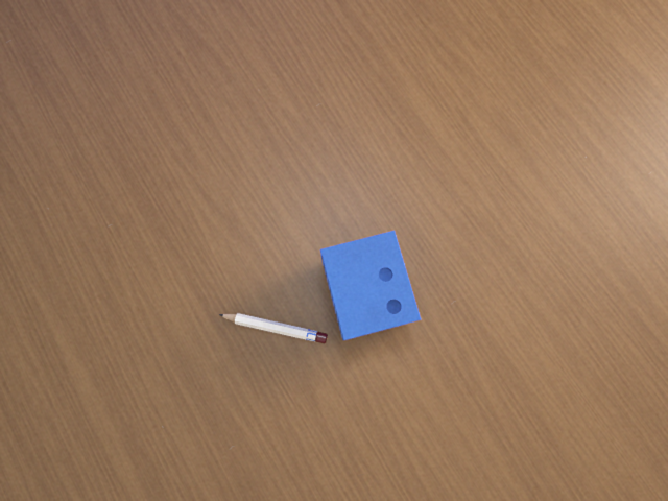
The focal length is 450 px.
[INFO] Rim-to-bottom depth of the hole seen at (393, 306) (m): 0.005 m
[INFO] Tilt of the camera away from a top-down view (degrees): 11 deg
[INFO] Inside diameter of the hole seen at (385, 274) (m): 0.010 m
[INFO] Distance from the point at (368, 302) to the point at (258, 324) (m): 0.095 m
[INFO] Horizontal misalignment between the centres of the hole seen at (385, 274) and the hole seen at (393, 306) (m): 0.023 m
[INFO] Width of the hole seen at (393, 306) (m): 0.010 m
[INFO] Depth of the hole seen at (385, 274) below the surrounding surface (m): 0.004 m
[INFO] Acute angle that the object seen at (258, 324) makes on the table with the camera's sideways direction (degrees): 12 deg
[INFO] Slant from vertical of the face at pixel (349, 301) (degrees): 90 deg
